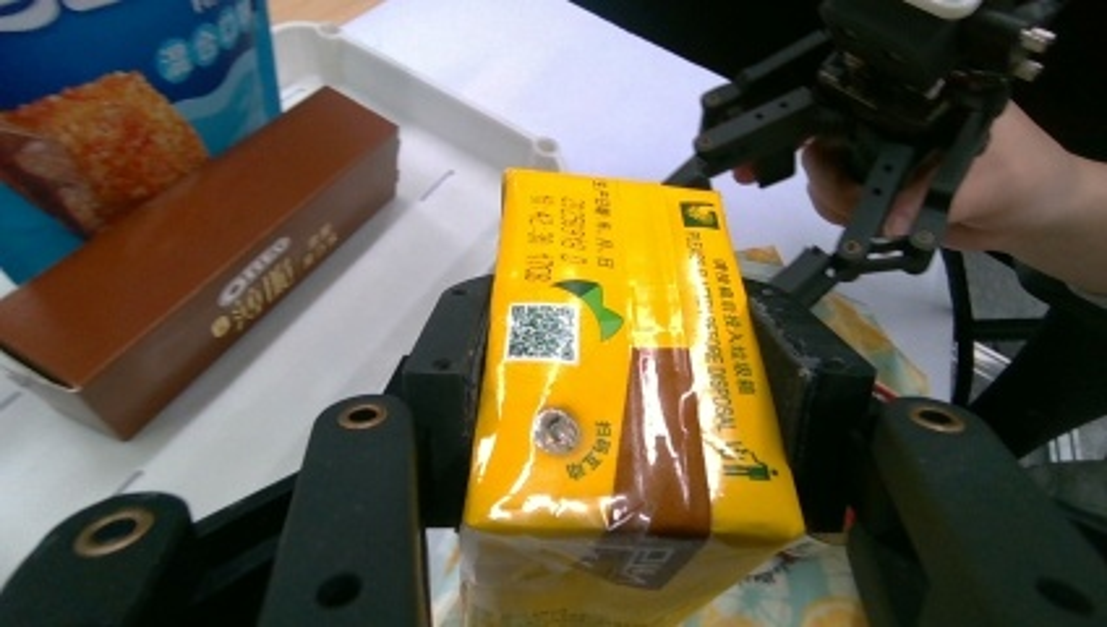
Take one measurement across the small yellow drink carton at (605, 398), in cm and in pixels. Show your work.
Actual size ≈ 4.1 cm
Endpoints: (481, 398), (768, 398)
Apparent size = 768 − 481 = 287 px
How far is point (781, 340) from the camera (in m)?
0.081
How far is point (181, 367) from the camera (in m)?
0.237
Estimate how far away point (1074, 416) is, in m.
0.447
